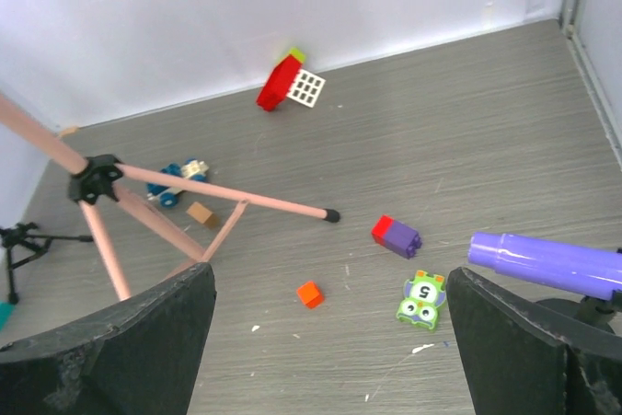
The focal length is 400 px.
The orange cube @ (308, 292), as compared with the purple microphone @ (587, 271), is found further to the left in the image.
the purple microphone @ (587, 271) is the destination; in depth from the camera, the orange cube @ (308, 292) goes closer
